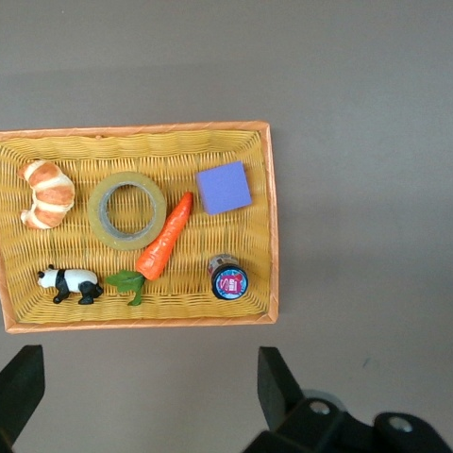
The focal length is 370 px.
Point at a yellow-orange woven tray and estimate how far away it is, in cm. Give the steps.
Position in the image: (169, 153)
Endpoints: (125, 127), (134, 326)
Span in pixels = √((134 - 125)² + (326 - 127)²) = 199 px
Actual span ≈ 28.0 cm
Depth = focal length · actual span / span in pixels = 370 · 28.0 / 199 = 52.1 cm
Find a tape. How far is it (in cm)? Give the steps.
Position in the image: (117, 240)
Endpoints: (88, 210), (165, 210)
Span in pixels = 165 - 88 = 77 px
Actual span ≈ 10.9 cm
Depth = focal length · actual span / span in pixels = 370 · 10.9 / 77 = 52.4 cm
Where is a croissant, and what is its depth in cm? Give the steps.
Position in the image: (52, 188)
Endpoints: (45, 162), (49, 228)
Span in pixels = √((49 - 45)² + (228 - 162)²) = 66 px
Actual span ≈ 9.4 cm
Depth = focal length · actual span / span in pixels = 370 · 9.4 / 66 = 52.7 cm
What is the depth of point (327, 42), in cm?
53.5
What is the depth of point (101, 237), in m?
0.52
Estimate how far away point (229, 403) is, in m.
0.61
